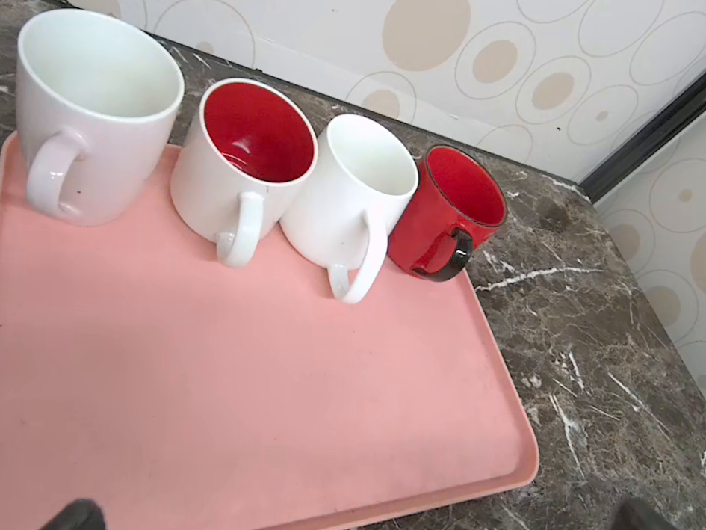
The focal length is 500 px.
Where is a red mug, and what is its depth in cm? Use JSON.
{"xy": [453, 216], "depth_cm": 40.1}
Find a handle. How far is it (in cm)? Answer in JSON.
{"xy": [238, 241], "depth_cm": 31.3}
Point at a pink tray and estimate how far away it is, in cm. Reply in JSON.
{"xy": [253, 416], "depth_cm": 31.0}
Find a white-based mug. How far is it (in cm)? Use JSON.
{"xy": [99, 79], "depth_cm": 30.1}
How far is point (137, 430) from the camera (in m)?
0.27
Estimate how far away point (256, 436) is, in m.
0.30
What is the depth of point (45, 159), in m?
0.23
